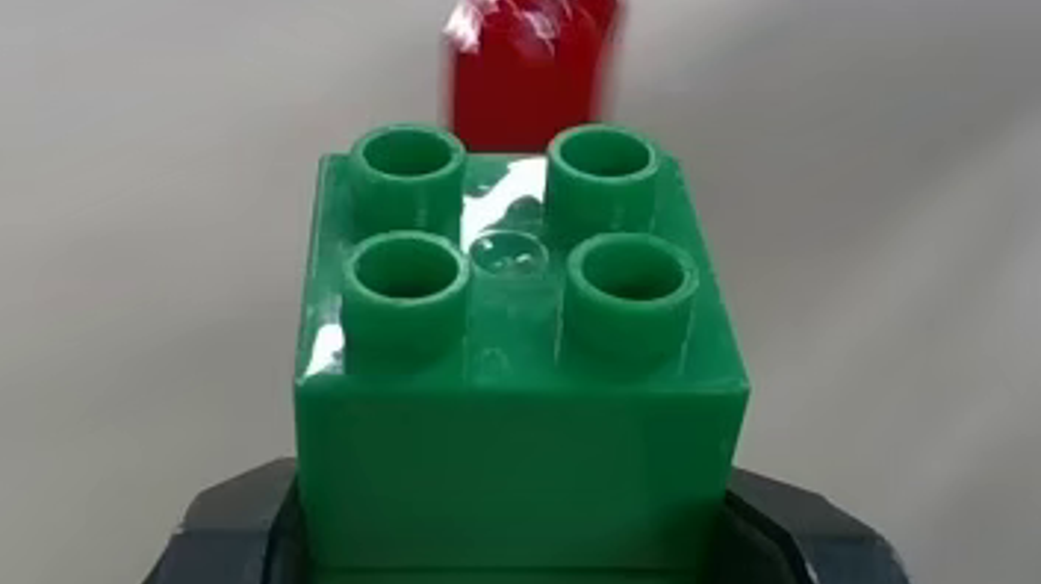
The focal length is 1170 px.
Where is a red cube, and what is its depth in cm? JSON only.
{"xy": [526, 39], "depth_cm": 23.6}
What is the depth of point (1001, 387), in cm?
21.6
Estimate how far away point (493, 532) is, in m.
0.09
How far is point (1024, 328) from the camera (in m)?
0.23
